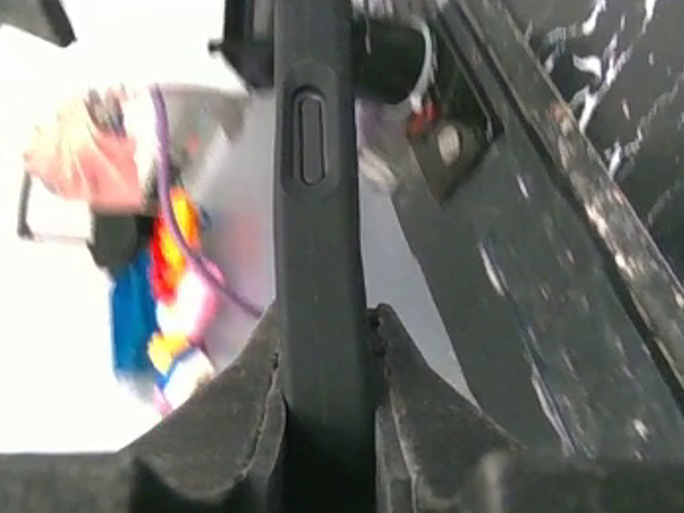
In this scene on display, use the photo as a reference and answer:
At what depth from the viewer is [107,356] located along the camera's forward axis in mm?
2567

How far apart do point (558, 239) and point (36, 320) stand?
7.866 feet

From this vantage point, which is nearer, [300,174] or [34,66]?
[300,174]

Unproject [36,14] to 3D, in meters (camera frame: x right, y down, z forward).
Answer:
(-0.060, -0.048, 0.150)

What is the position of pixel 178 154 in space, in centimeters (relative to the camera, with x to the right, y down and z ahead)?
(-22.5, -14.0, 106.0)

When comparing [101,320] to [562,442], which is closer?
[562,442]

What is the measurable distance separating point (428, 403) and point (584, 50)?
351mm

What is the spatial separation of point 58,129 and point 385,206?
39.23 inches

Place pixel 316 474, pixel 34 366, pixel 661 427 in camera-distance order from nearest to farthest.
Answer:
1. pixel 316 474
2. pixel 661 427
3. pixel 34 366

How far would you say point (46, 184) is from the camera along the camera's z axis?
56.27 inches

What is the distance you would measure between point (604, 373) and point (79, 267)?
8.459ft

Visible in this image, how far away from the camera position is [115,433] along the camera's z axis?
2.416m

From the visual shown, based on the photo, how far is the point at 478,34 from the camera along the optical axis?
0.491 metres

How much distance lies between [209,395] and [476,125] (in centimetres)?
40.5

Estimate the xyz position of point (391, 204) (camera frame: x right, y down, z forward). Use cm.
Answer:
(3.6, -3.8, 55.9)

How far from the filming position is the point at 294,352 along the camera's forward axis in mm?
101

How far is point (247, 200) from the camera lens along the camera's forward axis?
32.36 inches

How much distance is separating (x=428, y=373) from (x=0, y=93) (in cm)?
49.0

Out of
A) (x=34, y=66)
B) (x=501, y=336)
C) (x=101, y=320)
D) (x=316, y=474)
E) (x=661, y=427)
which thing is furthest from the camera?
(x=101, y=320)

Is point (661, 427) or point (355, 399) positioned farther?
point (661, 427)

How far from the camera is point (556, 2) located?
1.389ft

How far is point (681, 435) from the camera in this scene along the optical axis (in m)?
0.333

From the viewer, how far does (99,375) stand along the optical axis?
2510mm
